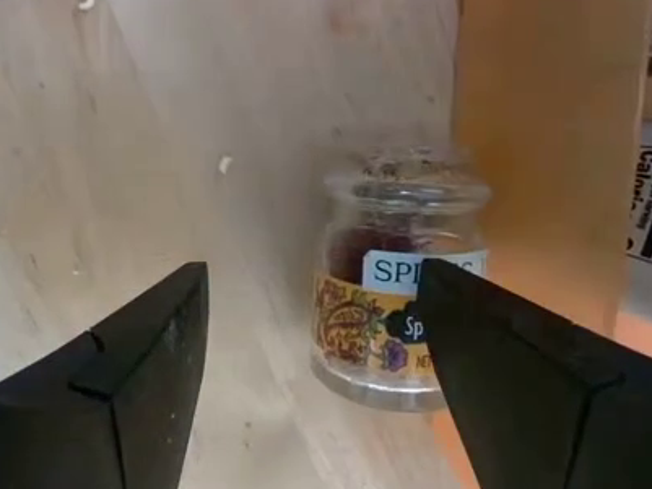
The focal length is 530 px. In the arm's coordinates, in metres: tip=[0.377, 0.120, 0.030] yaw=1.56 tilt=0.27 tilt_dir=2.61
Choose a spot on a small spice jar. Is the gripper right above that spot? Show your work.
Small spice jar: pixel (410, 195)
Going straight down, the gripper lands at: (316, 274)
Offset right in the image ≈ 0.019 m
Offset up in the image ≈ 0.019 m
Image right, in the arm's axes = (cos(yaw), sin(yaw)) = (cos(1.56), sin(1.56)) = (0.011, 1.000)
Image up, in the arm's axes = (-sin(yaw), cos(yaw)) = (-1.000, 0.011)
Move = offset right × image right + offset up × image up = 0.019 × (0.011, 1.000) + 0.019 × (-1.000, 0.011) = (-0.019, 0.019) m
Target = tip + move = (0.377, 0.120) + (-0.019, 0.019) = (0.358, 0.139) m
Length of the move = √((-0.019)² + 0.019²) = 0.027 m
Lined up (within 0.02 m)? 0.027 ≥ 0.02, so no
